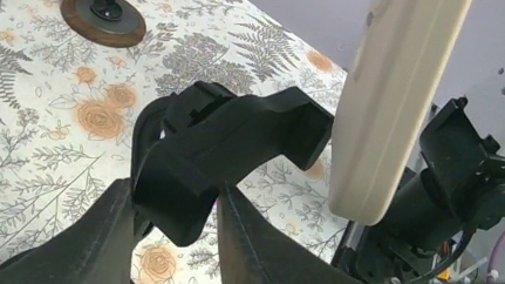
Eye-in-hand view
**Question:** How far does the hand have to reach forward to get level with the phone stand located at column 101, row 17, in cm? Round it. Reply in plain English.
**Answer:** The approach-axis offset between the TCP and the phone stand located at column 101, row 17 is 35 cm.

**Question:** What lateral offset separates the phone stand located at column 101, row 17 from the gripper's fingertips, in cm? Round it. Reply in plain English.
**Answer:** The left/right displacement of the phone stand located at column 101, row 17 relative to the tool tip is 9 cm to the left.

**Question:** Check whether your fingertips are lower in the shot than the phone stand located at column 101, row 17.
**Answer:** Yes.

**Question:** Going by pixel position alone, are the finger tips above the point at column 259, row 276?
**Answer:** Yes.

